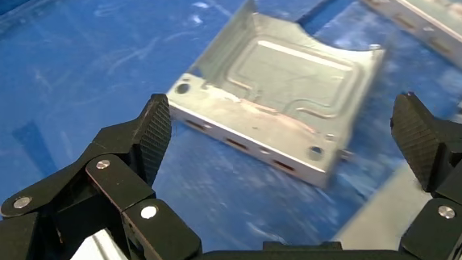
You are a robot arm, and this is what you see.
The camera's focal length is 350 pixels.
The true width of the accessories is 11.0 cm.
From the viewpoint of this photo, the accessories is 22.4 cm away.
